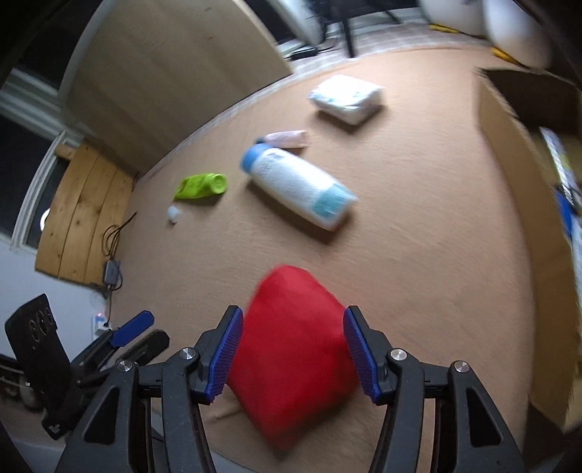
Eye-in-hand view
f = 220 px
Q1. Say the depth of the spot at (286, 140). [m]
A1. 0.229m

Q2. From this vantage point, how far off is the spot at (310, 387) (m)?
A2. 0.122m

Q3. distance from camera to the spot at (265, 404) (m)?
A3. 0.126m

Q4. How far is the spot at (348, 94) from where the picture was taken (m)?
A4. 0.187m

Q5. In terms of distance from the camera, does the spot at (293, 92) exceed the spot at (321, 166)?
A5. Yes

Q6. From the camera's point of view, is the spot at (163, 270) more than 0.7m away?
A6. No

